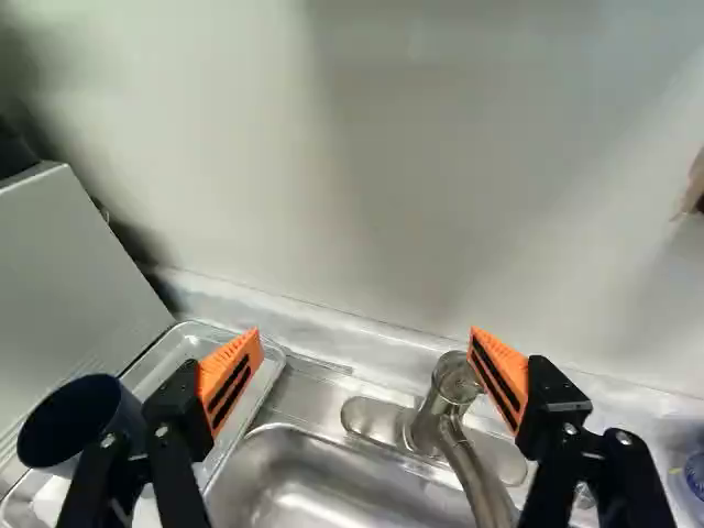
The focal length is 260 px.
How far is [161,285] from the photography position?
0.503 meters

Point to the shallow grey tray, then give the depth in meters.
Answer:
(166, 354), 0.469 meters

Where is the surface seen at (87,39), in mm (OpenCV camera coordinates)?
(-295, -253, 265)

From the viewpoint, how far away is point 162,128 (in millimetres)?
311

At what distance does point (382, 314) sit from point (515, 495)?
288mm

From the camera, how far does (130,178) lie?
0.381 meters

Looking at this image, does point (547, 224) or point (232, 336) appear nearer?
point (547, 224)

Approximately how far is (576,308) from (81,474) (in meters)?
0.408

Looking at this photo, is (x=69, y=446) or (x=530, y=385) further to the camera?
(x=69, y=446)

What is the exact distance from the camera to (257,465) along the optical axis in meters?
0.415

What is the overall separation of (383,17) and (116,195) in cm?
47.0

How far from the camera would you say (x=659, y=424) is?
33.8 centimetres

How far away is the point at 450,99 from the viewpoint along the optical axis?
212mm

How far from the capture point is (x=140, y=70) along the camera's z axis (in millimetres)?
273

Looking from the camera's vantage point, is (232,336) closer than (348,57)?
No

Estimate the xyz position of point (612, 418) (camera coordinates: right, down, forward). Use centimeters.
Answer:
(35.0, 20.2, 35.8)

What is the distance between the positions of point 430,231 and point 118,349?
0.479m

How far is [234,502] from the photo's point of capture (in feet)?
1.262

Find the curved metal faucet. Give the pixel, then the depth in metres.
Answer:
(451, 380), 0.257 metres
